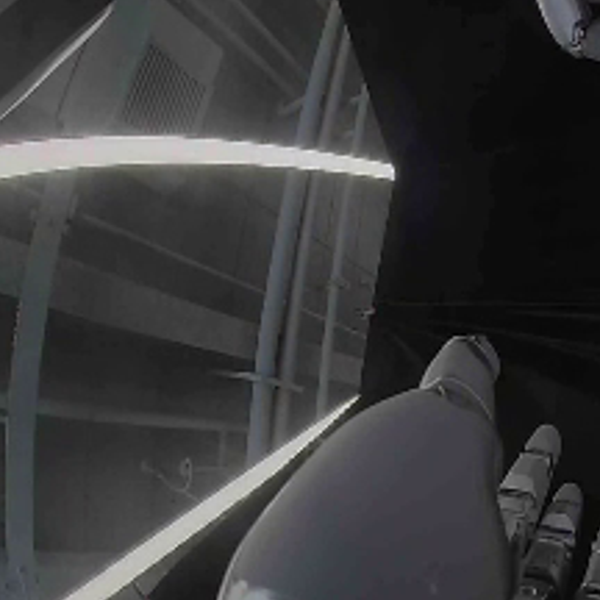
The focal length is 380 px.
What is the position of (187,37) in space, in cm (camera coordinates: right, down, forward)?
(-90.3, -150.6, 262.7)

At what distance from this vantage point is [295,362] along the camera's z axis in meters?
2.460

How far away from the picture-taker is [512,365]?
92.5 centimetres

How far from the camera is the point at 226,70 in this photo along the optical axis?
9.433 ft

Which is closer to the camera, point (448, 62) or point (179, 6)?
point (448, 62)

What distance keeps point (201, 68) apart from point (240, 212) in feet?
3.011

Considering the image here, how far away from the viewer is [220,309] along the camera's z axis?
104.39 inches

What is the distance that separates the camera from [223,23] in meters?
2.799

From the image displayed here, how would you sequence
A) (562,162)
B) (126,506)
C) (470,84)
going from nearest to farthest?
(562,162), (470,84), (126,506)

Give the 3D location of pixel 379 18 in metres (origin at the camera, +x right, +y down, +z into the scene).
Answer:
(0.257, -0.933, 1.412)

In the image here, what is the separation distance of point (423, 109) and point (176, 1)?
2.159m

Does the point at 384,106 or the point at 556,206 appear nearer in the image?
the point at 556,206

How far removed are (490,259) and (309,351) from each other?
165.6 cm

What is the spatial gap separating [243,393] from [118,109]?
173.6cm

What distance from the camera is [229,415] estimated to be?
2.697m

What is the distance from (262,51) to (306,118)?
706 millimetres

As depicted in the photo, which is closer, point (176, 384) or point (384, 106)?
point (384, 106)

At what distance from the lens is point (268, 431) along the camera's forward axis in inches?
92.40

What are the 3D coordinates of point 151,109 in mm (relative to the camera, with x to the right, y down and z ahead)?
(-1041, -1008, 2483)

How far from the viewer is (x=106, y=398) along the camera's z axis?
7.402 feet

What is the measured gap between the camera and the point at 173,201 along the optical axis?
249.0 cm

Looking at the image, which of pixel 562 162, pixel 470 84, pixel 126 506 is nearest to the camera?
pixel 562 162

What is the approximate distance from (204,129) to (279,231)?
0.861 meters
